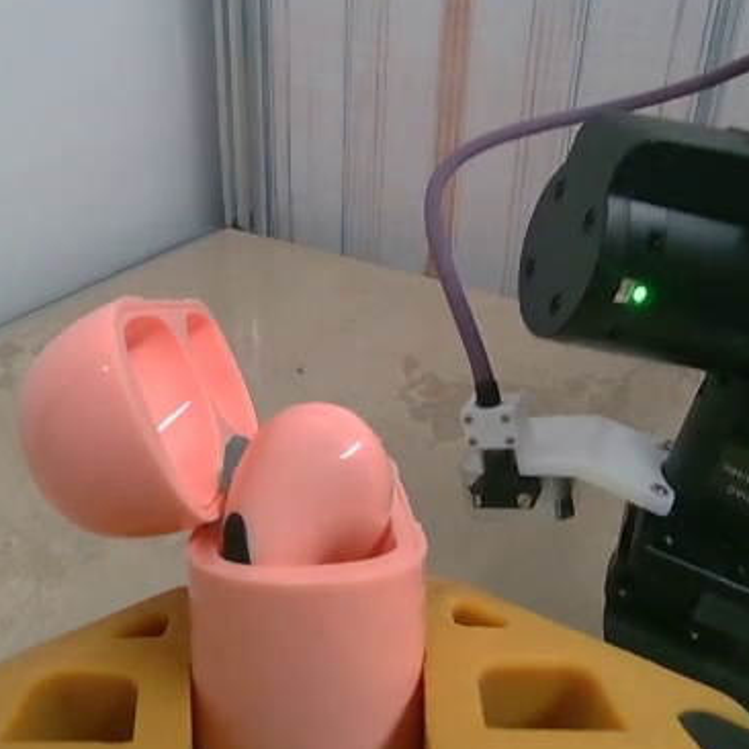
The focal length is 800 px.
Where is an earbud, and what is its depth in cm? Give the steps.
Position in the image: (310, 498)
Edges: (230, 483), (393, 483)
Size in the image = 393 − 230 = 163 px
Actual size ≈ 1.5 cm
Depth = focal length × actual size ÷ size in the image = 800 × 1.5 ÷ 163 = 7.4 cm
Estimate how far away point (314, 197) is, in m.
0.911
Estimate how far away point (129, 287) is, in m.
0.767
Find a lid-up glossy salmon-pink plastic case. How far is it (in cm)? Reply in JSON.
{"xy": [303, 651], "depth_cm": 6.1}
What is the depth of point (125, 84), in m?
0.850
